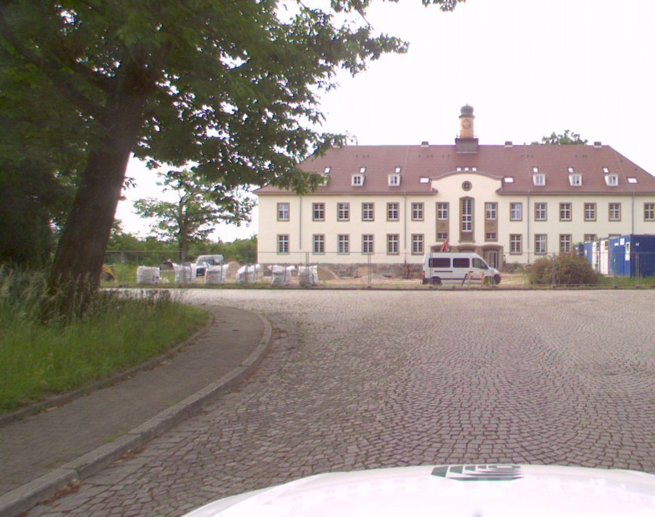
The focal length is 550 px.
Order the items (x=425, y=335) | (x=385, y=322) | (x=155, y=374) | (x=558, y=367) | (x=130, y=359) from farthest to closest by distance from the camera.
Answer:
(x=385, y=322) > (x=425, y=335) > (x=130, y=359) > (x=155, y=374) > (x=558, y=367)

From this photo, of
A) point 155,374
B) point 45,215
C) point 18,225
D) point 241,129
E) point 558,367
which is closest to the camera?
point 558,367

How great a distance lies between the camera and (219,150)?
34.0ft

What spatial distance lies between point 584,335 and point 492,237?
179 feet

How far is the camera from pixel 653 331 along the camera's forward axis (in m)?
10.5

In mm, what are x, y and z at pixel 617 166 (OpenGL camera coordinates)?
(36238, 11570, -61874)

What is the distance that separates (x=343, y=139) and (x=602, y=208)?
184 ft

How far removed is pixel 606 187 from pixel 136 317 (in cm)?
6075

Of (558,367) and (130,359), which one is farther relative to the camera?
(130,359)

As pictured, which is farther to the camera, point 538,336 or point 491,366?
point 538,336

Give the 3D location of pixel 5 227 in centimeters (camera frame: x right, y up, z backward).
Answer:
(-698, 71, -1485)

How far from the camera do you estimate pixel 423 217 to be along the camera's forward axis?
6443 cm

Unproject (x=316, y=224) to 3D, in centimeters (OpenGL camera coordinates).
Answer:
(-53, 400, -6763)

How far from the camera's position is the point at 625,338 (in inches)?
380

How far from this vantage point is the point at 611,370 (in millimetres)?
6780

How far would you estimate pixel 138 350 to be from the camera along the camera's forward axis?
29.4ft

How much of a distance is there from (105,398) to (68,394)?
1.34ft

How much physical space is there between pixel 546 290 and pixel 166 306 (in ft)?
60.1

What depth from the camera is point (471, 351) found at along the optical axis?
27.6 feet

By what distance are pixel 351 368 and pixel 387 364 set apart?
535 millimetres

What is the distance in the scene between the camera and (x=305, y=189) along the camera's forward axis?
14.3 m

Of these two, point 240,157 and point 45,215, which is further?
point 45,215

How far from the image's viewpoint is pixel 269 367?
877 cm
